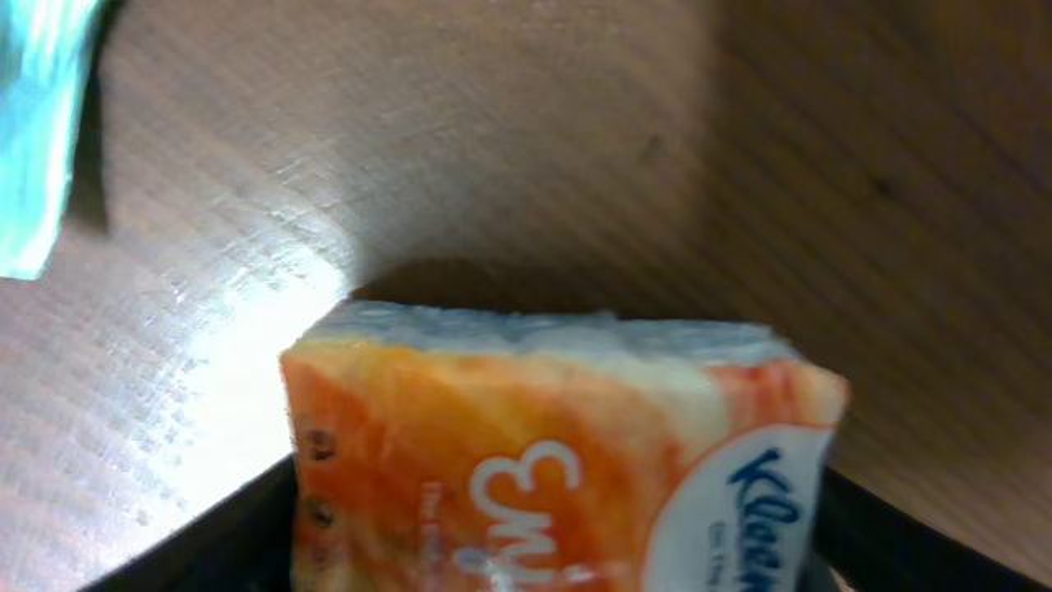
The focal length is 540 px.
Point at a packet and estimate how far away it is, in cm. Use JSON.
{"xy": [543, 453], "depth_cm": 6.4}
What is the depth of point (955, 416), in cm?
9.7
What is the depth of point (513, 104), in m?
0.082
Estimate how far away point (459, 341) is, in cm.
7.2
